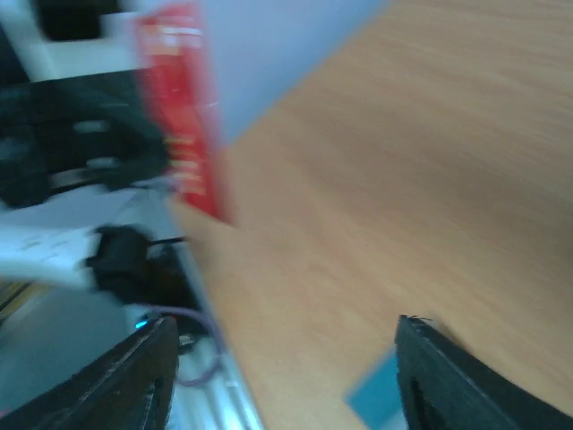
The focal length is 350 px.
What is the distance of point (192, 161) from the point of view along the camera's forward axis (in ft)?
0.513

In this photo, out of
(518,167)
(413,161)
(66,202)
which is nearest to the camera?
(518,167)

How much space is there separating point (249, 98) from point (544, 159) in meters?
0.553

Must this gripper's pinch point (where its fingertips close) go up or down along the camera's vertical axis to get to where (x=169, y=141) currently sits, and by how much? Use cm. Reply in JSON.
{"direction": "up", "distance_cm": 6.5}

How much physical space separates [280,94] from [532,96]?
0.491m

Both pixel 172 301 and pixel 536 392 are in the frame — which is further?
pixel 172 301

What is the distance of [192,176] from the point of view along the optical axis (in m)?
0.161

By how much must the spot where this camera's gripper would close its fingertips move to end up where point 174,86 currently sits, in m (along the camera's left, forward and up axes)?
(0.044, 0.043, 0.084)

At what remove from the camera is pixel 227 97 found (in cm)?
73.0

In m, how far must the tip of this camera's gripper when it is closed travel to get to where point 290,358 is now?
0.325

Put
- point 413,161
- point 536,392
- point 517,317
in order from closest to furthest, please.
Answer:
point 536,392 < point 517,317 < point 413,161

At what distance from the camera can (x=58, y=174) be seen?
7.96 inches

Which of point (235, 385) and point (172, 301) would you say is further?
point (172, 301)

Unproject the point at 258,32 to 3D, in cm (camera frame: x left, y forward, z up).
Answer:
(5.0, 68.8, 35.3)

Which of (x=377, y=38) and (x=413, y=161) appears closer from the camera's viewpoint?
(x=413, y=161)

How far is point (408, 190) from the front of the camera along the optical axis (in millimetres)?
429

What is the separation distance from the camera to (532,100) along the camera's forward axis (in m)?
0.407

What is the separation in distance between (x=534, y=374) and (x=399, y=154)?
0.918ft

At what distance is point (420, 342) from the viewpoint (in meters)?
0.082

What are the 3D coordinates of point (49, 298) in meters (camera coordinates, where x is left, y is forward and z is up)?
(0.481, 0.715, -0.177)

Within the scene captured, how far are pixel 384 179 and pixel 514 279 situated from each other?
188 mm

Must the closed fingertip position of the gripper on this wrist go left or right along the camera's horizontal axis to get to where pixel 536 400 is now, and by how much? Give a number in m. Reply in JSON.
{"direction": "right", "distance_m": 0.040}

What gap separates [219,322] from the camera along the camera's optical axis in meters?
0.470

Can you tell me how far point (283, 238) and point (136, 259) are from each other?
0.192 metres

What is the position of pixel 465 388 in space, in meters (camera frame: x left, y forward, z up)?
(-0.033, 0.063, -0.032)

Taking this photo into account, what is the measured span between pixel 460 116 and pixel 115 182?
0.421 metres

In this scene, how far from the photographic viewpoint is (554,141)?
370 mm
